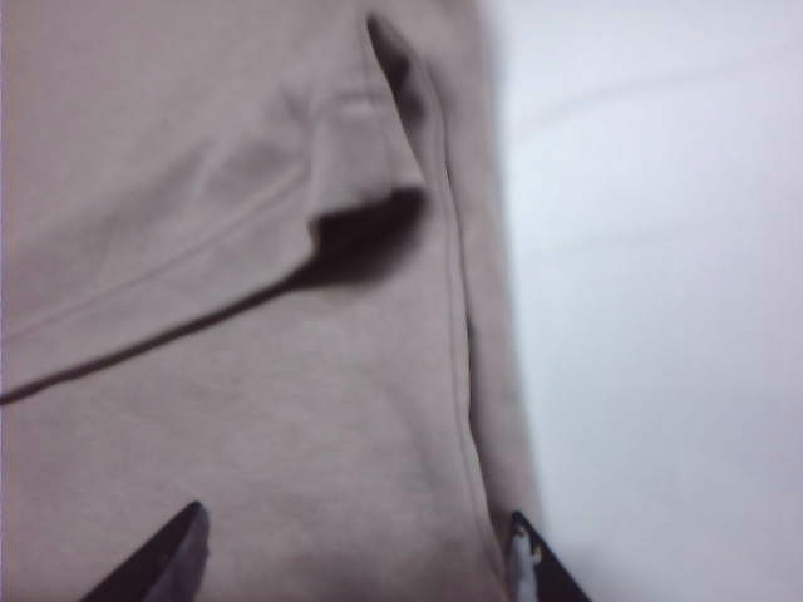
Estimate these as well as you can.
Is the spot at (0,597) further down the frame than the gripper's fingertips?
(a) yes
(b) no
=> (a) yes
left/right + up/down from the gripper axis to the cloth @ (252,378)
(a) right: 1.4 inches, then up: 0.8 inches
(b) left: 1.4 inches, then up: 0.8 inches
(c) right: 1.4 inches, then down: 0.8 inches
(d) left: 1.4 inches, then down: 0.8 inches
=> (d) left: 1.4 inches, then down: 0.8 inches
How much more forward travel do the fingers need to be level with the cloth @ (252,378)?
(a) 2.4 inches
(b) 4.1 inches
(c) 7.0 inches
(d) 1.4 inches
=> (a) 2.4 inches
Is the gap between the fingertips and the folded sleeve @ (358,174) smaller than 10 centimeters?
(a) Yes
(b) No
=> (a) Yes
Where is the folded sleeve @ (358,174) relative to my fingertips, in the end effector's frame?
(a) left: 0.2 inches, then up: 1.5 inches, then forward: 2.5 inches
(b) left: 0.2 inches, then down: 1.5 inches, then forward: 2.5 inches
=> (a) left: 0.2 inches, then up: 1.5 inches, then forward: 2.5 inches
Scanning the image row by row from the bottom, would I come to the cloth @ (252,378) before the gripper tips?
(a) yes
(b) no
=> (b) no
